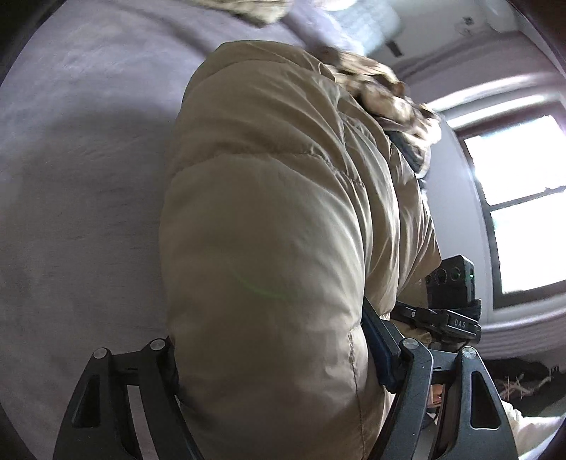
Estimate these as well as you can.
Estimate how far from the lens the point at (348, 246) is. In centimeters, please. about 8.2 cm
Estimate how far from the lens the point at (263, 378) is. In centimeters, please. about 5.4 cm
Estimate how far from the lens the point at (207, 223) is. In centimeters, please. about 6.9 cm
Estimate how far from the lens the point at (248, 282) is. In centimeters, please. about 6.1 cm
